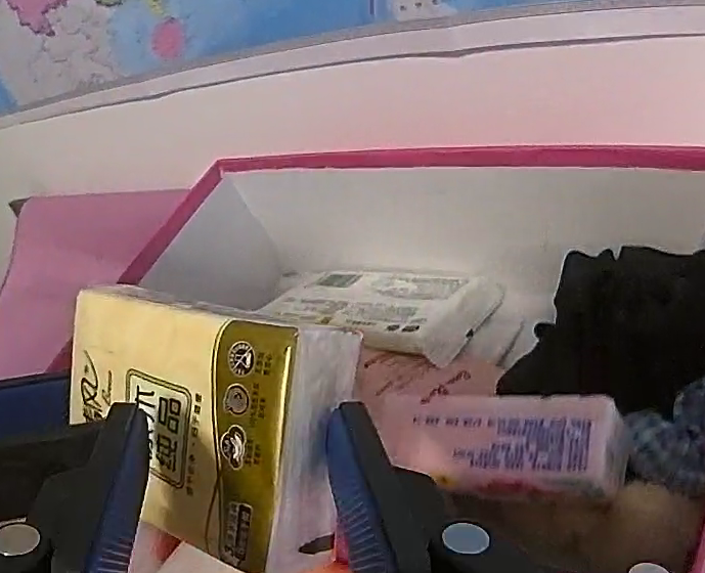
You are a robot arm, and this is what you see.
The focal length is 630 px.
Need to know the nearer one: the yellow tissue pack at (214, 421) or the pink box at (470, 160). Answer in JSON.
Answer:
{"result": "yellow tissue pack"}
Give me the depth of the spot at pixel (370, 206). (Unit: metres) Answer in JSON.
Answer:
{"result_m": 0.337}
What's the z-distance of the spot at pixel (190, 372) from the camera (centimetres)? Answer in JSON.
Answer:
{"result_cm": 12.2}
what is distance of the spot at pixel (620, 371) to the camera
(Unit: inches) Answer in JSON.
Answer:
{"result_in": 8.2}
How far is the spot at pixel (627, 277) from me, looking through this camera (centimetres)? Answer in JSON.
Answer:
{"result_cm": 22.7}
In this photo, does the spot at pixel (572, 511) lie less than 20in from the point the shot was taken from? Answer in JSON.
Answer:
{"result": true}
